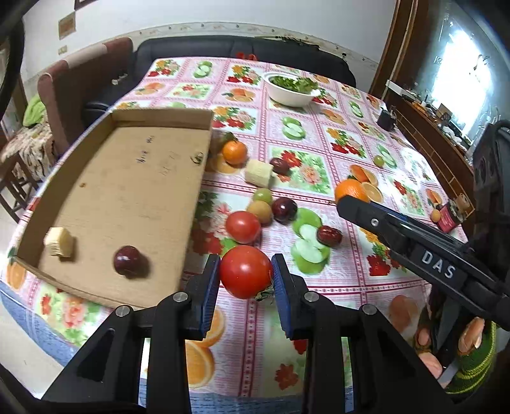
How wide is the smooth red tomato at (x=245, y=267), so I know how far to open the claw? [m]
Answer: It measures about 0.031m.
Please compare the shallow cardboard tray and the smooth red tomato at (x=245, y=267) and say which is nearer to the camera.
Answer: The smooth red tomato is nearer.
